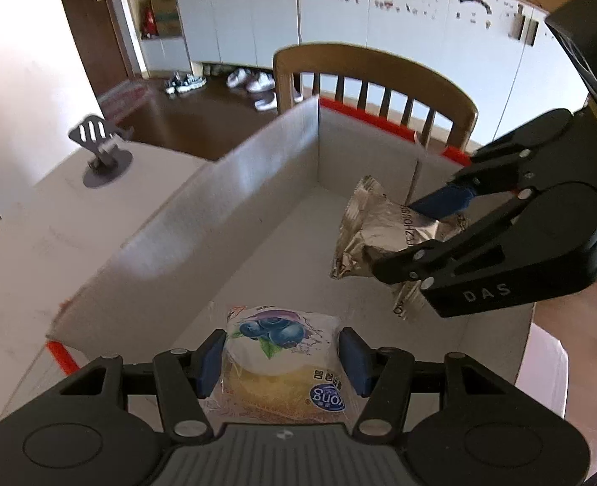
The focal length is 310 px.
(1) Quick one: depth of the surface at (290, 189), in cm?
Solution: 29.9 centimeters
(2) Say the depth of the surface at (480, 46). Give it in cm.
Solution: 113.8 centimeters
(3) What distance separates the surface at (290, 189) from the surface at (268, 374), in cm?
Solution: 20.5 centimeters
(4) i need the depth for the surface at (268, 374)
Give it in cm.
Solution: 12.4 centimeters
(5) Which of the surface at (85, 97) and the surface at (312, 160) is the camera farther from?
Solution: the surface at (85, 97)
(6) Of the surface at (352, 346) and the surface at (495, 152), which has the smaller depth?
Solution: the surface at (352, 346)
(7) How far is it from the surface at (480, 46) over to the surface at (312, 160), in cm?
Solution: 151.5 centimeters
